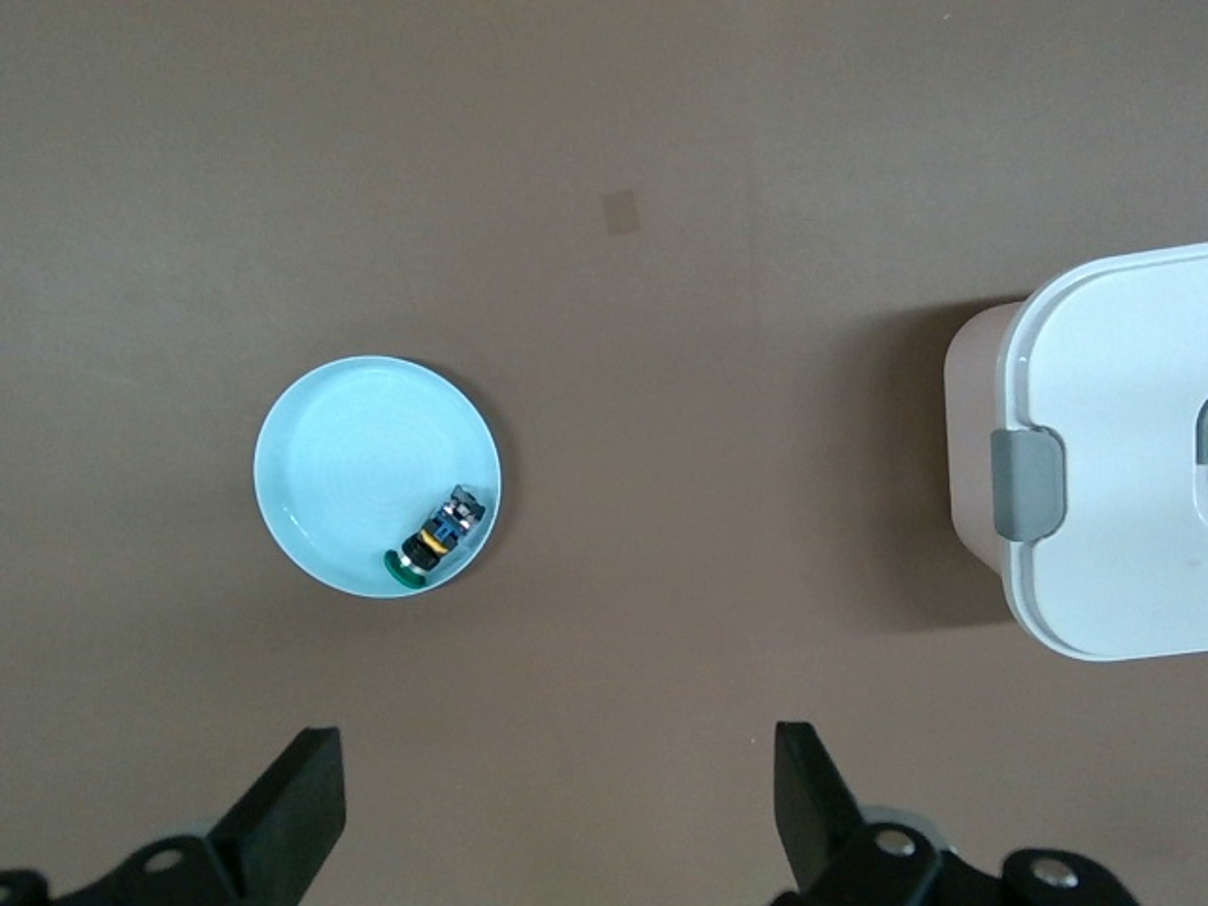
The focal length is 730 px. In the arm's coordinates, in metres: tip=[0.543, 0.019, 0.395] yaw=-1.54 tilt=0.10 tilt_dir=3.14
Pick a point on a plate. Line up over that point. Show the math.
Plate: pixel (367, 444)
Going straight down, the gripper lands at: (598, 443)
Error right in the image ~ -0.177 m
Error up in the image ~ 0.003 m
Image right, in the arm's axes = (cos(yaw), sin(yaw)) = (cos(-1.54), sin(-1.54)) = (0.031, -1.000)
Image up, in the arm's axes = (-sin(yaw), cos(yaw)) = (1.000, 0.031)
Move = error right * image right + error up * image up = -0.177 * (0.031, -1.000) + 0.003 * (1.000, 0.031) = (-0.002, 0.177) m
Goal = tip + move = (0.543, 0.019) + (-0.002, 0.177) = (0.541, 0.196) m
Length of the move = sqrt((-0.002)**2 + 0.177**2) = 0.177 m
Lined up already (within 0.02 m)? 0.177 >= 0.02, so no
